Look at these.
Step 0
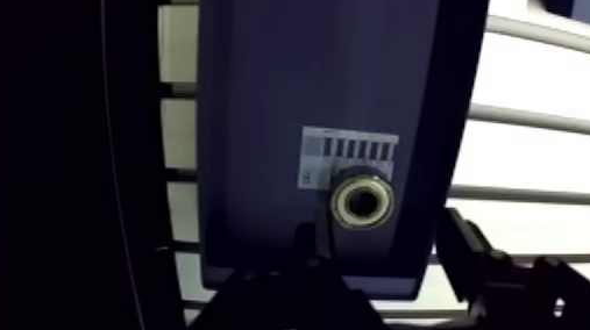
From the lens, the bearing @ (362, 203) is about 24.2cm away.
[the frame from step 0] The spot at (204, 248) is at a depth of 23.3cm.
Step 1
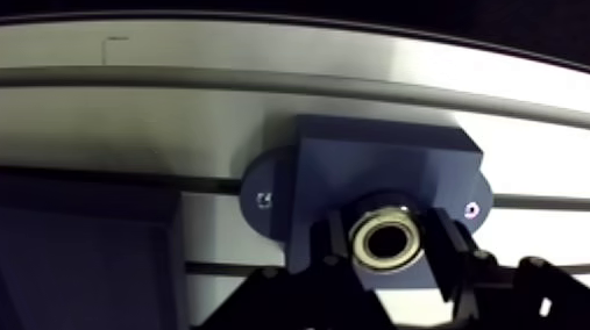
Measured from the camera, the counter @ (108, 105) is 17.8cm away.
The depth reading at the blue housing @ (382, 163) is 16.9cm.
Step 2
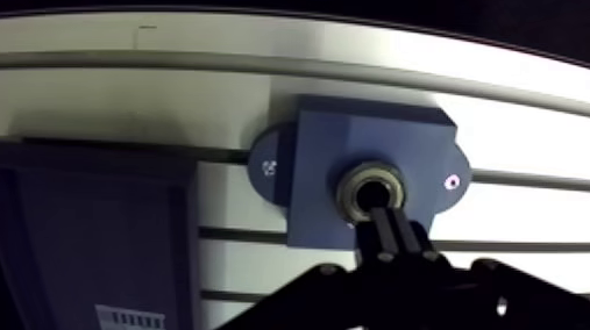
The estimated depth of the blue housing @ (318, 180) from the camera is 21.0cm.
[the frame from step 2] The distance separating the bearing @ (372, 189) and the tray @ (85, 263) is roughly 18.3cm.
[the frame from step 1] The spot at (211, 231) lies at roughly 21.1cm from the camera.
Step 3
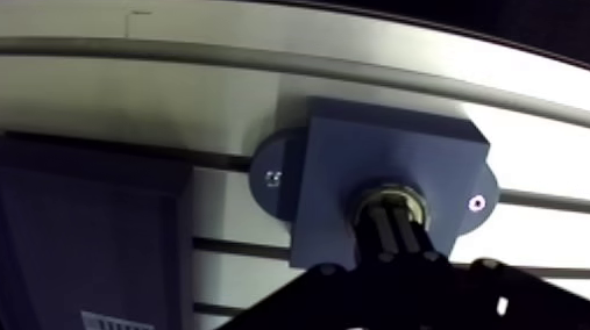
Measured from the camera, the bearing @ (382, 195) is 17.5cm away.
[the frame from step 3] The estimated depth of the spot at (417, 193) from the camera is 17.8cm.
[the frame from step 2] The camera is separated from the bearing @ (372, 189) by 20.6cm.
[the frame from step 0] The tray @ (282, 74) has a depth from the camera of 21.7cm.
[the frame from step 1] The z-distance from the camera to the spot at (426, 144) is 17.1cm.
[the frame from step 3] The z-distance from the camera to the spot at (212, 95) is 19.0cm.
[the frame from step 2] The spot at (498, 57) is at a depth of 20.8cm.
